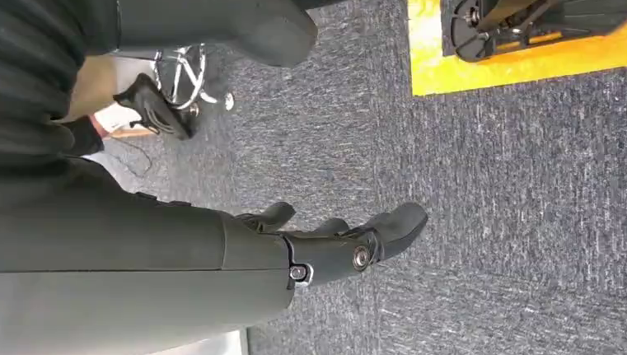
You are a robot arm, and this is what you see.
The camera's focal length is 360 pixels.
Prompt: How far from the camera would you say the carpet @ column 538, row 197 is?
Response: around 49.3 centimetres

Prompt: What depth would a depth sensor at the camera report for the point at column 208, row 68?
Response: around 102.4 centimetres

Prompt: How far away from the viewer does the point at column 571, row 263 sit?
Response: around 47.6 centimetres

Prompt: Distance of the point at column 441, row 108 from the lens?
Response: around 57.7 centimetres

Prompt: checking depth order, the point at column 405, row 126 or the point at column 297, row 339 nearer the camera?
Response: the point at column 405, row 126

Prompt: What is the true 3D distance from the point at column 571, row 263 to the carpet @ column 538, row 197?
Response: around 10.1 centimetres

